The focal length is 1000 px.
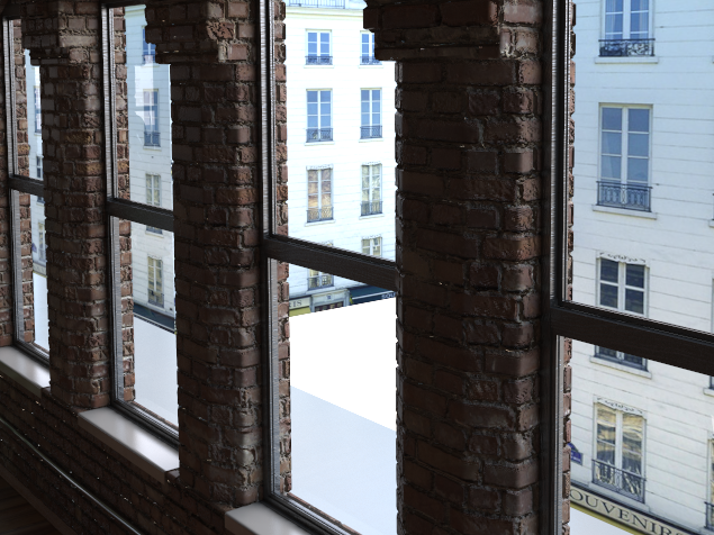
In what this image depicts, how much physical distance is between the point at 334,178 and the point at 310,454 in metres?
1.03

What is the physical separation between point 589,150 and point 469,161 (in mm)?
319

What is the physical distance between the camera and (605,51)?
243 centimetres

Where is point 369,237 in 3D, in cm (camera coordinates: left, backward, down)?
(-4, -334, -10)

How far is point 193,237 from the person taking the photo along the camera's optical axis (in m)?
3.93

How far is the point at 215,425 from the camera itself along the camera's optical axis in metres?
4.00

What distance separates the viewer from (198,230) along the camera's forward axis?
3899mm

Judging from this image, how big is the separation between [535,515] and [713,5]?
145 cm

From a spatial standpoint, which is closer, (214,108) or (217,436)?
(214,108)

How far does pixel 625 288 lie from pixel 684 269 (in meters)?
0.19

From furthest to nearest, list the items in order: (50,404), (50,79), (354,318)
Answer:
(50,404) → (50,79) → (354,318)

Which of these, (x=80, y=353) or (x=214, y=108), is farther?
(x=80, y=353)

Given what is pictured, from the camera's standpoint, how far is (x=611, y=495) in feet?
8.51

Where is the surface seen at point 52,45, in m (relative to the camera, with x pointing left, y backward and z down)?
(1.46, -4.82, -1.07)

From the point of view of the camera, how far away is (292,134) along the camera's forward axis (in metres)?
3.65

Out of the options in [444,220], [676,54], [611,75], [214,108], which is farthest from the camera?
[214,108]

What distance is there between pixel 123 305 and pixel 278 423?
4.67 feet

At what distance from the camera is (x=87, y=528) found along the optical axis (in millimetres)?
5213

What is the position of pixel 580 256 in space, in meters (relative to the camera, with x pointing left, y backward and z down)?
(-0.59, -2.60, -0.03)

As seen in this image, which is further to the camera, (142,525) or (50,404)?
(50,404)

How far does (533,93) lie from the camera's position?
257 centimetres

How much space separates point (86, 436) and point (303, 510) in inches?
65.8

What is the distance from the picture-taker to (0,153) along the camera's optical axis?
6.13 meters
